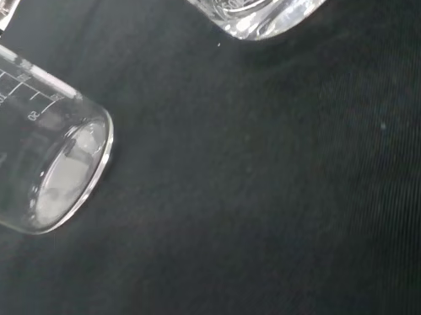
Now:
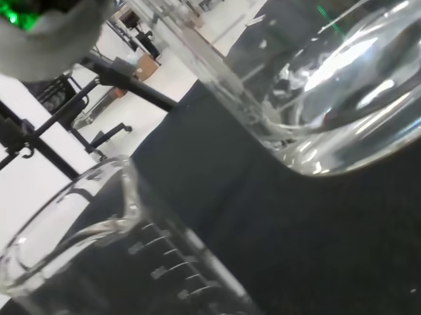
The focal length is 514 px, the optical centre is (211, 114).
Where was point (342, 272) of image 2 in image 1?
[172, 49]
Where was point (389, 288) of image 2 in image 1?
[204, 48]
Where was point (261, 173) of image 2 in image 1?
out of view
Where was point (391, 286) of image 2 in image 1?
[206, 45]
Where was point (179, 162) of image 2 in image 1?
[50, 9]
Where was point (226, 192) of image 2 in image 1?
[88, 19]
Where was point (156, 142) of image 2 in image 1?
out of view
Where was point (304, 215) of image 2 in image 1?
[146, 13]
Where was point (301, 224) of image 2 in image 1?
[144, 22]
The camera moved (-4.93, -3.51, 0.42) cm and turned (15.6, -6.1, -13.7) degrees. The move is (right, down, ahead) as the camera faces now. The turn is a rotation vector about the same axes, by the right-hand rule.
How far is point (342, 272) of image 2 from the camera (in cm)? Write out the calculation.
Same point in image 1: (172, 49)
Lens distortion: small
Without the rotation = (172, 49) rotated by (-15.6, 6.1, 13.7) degrees = (226, 188)
Shift in x = 226 - 342 = -116 px
Pixels from centre = 226 - 211 = 15 px
Depth = (focal length * move right - pixels from centre * move ahead) / shift = (514 * (-4.93) - 15 * 0.42) / (-116) = (-2534.02 - 6.3) / (-116) = -2540.32 / (-116) = 21.9 cm
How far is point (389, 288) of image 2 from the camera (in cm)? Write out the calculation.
Same point in image 1: (204, 48)
Lens distortion: small
Without the rotation = (204, 48) rotated by (-15.6, 6.1, 13.7) degrees = (258, 194)
Shift in x = 258 - 389 = -131 px
Pixels from centre = 258 - 211 = 47 px
Depth = (focal length * move right - pixels from centre * move ahead) / shift = (514 * (-4.93) - 47 * 0.42) / (-131) = (-2534.02 - 19.74) / (-131) = -2553.76 / (-131) = 19.5 cm
